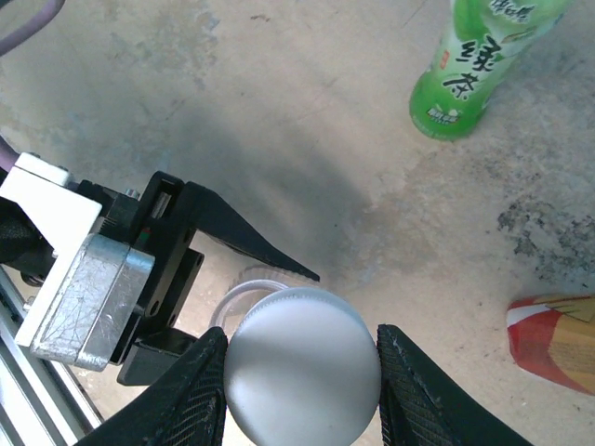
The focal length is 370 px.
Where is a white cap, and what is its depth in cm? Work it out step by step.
Position in the image: (302, 362)
Edges: (225, 367), (379, 367)
Apparent span = 379 - 225 = 154 px
True span ≈ 3.8 cm
Depth = focal length · true span / apparent span = 370 · 3.8 / 154 = 9.1 cm
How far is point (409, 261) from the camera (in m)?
0.33
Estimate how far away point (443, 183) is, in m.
0.34
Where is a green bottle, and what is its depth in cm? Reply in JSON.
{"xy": [488, 32], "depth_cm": 21.7}
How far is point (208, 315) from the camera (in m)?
0.33
